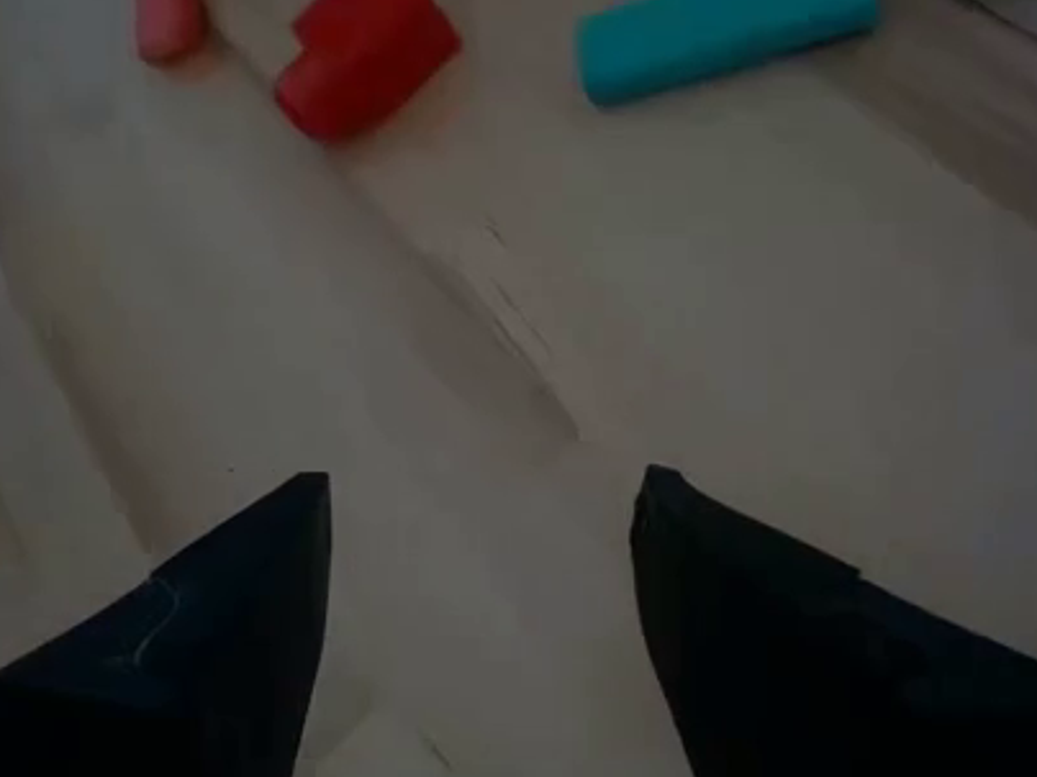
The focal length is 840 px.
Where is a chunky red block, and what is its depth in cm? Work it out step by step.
Location: (378, 37)
Edge pixels: (311, 6), (405, 101)
Apparent size = √((405 − 311)² + (101 − 6)²) = 134 px
Actual size ≈ 4.2 cm
Depth = focal length × actual size ÷ apparent size = 840 × 4.2 ÷ 134 = 26.3 cm
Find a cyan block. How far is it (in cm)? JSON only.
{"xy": [789, 1], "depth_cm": 21.6}
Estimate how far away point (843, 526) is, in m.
0.195
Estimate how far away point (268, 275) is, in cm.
29.0
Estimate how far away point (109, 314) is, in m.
0.321
